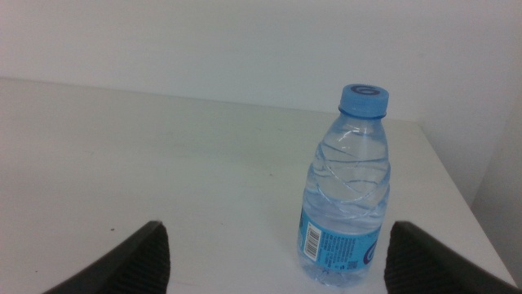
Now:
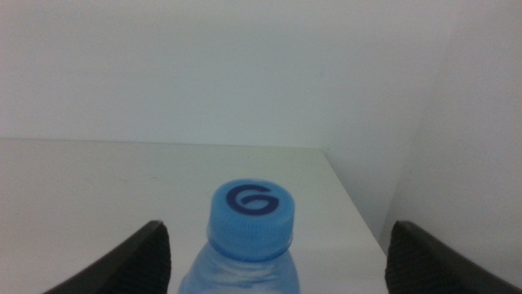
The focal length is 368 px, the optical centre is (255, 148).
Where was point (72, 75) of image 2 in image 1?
[222, 49]
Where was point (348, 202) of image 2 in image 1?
[439, 160]
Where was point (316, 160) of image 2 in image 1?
[412, 128]
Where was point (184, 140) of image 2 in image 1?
[298, 104]
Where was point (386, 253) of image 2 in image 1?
[476, 224]
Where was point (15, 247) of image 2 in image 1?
[189, 158]
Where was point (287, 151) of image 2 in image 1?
[386, 120]
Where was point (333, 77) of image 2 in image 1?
[435, 54]
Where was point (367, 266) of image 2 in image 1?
[448, 202]
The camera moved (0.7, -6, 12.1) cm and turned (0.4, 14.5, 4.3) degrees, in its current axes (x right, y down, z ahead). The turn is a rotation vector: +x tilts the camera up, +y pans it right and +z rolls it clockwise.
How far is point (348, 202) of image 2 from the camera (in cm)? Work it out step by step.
In image 1: (439, 160)
Lens distortion: small
Corrected for the turn = (439, 160) rotated by (-0.4, -14.5, -4.3) degrees = (334, 152)
Shift in y = 152 - 202 = -50 px
Pixels from centre = 152 - 148 = 4 px
Depth = (focal length * move down - pixels from centre * move ahead) / shift = (368 * (-6) - 4 * 12.1) / (-50) = (-2208 - 48.4) / (-50) = -2256.4 / (-50) = 45.1 cm
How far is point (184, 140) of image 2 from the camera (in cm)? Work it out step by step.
In image 1: (298, 104)
Lens distortion: small
Corrected for the turn = (298, 104) rotated by (-0.4, -14.5, -4.3) degrees = (201, 107)
Shift in y = 107 - 140 = -33 px
Pixels from centre = 107 - 148 = -41 px
Depth = (focal length * move down - pixels from centre * move ahead) / shift = (368 * (-6) - (-41) * 12.1) / (-33) = (-2208 - (-496.1)) / (-33) = -1711.9 / (-33) = 51.9 cm
